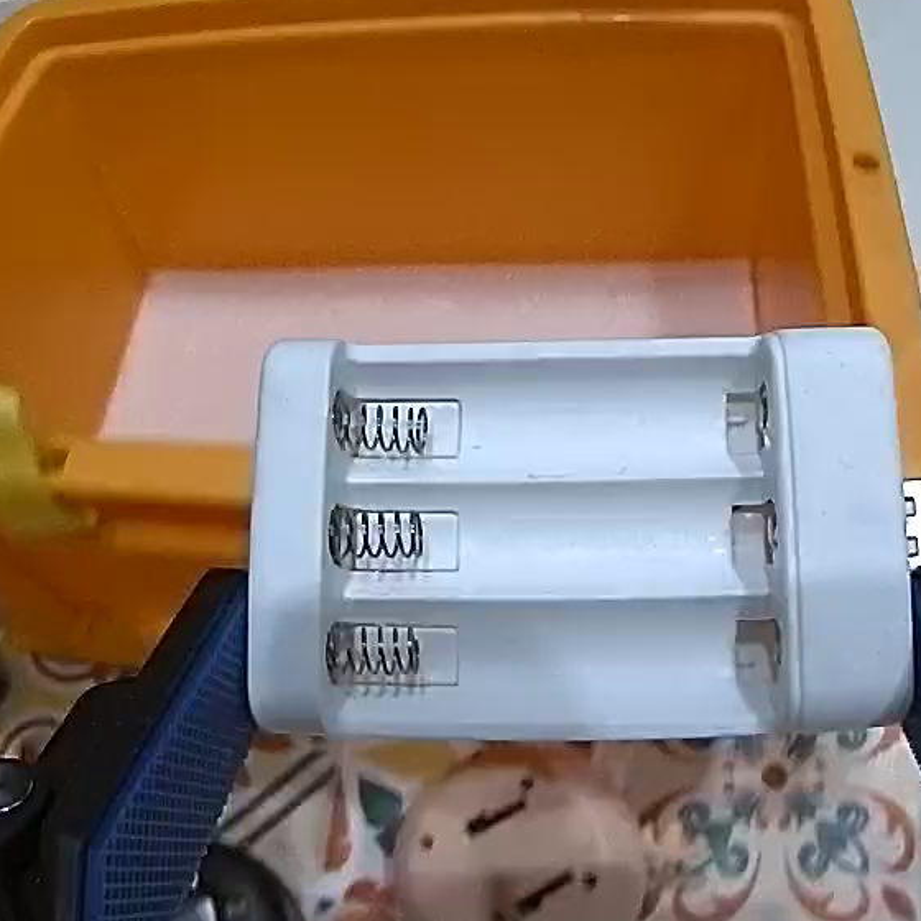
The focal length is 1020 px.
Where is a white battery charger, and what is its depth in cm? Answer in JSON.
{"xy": [568, 535], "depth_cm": 11.2}
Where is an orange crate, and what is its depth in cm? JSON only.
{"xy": [166, 178], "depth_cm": 36.6}
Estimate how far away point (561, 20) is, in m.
0.309
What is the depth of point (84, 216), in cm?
35.6
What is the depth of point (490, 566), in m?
0.111
